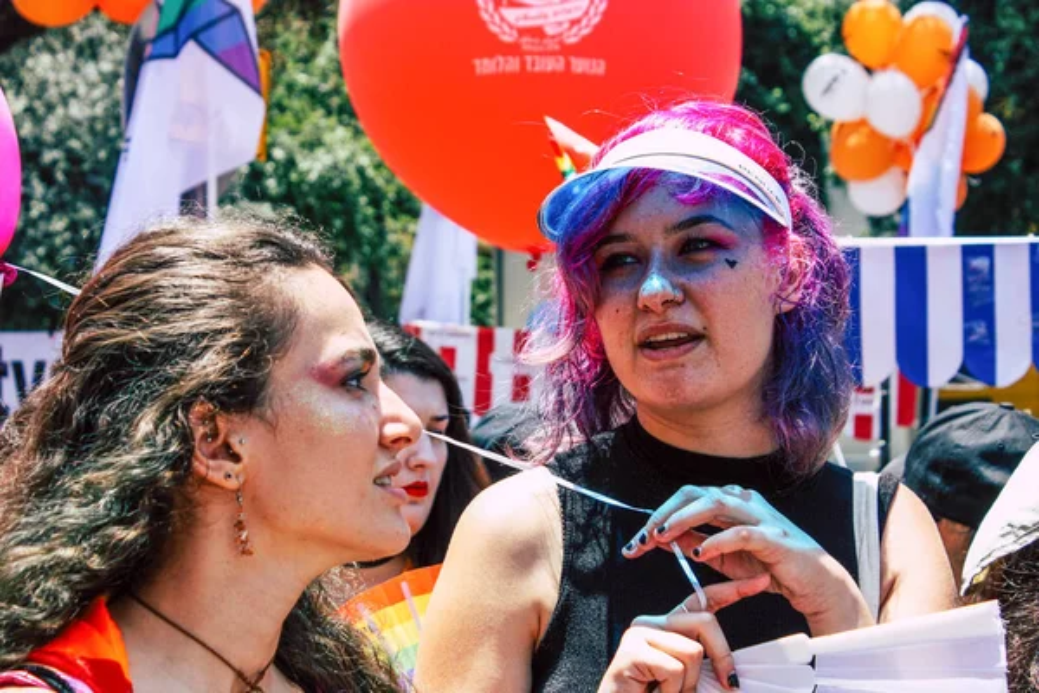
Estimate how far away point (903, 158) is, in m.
7.910
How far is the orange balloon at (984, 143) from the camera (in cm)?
782.0
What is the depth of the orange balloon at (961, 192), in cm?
787.5
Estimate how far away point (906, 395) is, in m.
7.988
